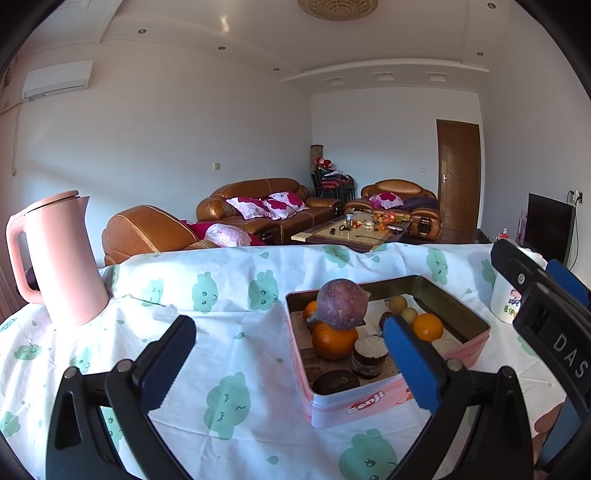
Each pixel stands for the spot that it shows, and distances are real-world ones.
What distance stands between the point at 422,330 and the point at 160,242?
3.841 ft

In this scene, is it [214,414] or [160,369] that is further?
[214,414]

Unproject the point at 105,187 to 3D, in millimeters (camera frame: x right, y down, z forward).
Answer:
(-1786, -631, 1589)

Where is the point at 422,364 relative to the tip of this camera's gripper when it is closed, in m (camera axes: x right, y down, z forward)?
(0.048, 0.006, -0.066)

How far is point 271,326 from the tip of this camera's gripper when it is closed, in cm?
14.8

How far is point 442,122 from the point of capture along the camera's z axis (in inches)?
116.53

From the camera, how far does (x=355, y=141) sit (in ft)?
13.136

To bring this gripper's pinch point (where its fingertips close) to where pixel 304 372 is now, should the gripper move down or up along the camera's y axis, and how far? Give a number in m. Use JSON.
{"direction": "down", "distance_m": 0.053}

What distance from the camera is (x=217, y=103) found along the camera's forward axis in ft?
8.058

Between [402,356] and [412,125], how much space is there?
15.290 ft

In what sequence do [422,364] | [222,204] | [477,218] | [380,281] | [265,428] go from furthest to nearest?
[477,218] > [222,204] > [380,281] > [265,428] > [422,364]

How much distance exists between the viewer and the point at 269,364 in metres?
0.208

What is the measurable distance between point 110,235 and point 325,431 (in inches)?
70.69

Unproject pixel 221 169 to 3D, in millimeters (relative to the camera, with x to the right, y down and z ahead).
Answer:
(-893, -1111, 2780)

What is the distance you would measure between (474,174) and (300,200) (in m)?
3.370

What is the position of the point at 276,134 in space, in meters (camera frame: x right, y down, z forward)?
(-0.212, -2.044, 3.522)

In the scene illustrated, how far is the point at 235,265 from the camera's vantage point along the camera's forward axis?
335 mm

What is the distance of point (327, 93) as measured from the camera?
154.18 inches

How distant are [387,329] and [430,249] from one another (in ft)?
0.995

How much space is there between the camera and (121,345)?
0.214 metres

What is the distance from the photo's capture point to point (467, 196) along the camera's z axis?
316.7 cm

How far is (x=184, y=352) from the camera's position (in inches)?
3.36

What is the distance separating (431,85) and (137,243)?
493.3cm

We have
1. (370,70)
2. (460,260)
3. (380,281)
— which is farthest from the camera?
(370,70)

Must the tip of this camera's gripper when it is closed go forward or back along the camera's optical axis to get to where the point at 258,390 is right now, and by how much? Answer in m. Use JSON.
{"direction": "forward", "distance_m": 0.047}

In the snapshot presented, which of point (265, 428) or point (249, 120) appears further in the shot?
point (249, 120)
